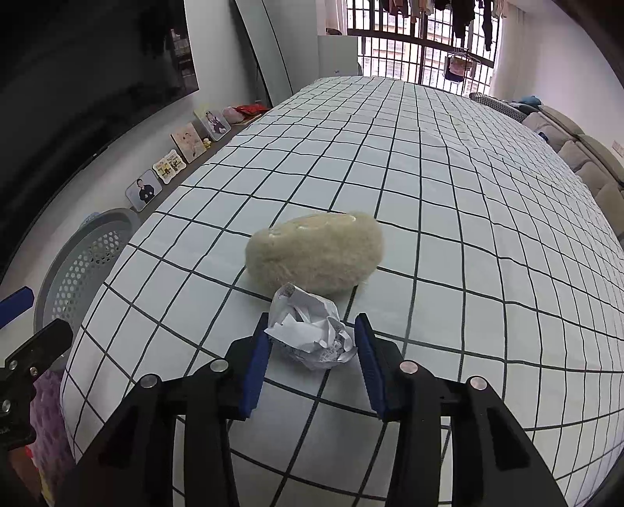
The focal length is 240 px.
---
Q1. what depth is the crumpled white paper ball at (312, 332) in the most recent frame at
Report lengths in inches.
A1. 4 inches.

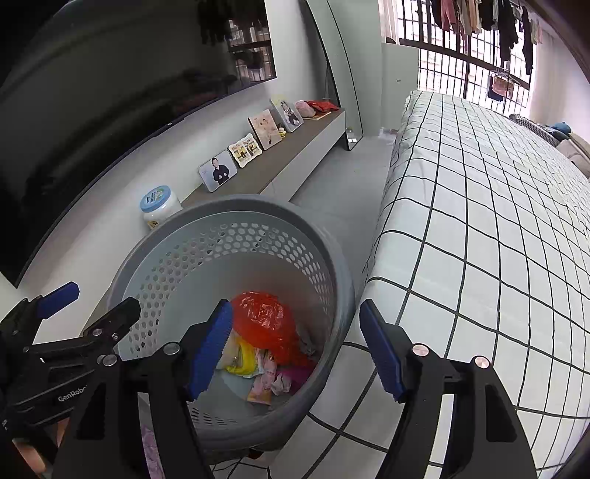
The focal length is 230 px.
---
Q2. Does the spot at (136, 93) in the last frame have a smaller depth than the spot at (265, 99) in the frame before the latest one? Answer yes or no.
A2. Yes.

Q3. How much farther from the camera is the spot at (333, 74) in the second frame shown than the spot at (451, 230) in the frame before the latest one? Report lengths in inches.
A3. 43 inches.

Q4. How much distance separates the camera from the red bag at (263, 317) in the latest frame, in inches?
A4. 12 inches.

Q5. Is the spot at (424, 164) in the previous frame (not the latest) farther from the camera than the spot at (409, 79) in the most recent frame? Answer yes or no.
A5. No.

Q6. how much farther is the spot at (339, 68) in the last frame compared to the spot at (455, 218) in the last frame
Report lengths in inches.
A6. 45 inches.

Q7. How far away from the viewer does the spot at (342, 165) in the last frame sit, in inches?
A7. 62 inches.

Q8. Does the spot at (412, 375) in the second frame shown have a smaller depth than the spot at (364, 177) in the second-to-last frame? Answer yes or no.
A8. Yes.

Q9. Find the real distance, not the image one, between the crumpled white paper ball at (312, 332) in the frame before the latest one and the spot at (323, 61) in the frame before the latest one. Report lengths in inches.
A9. 88 inches.

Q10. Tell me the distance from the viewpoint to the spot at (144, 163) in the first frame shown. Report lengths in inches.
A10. 32 inches.

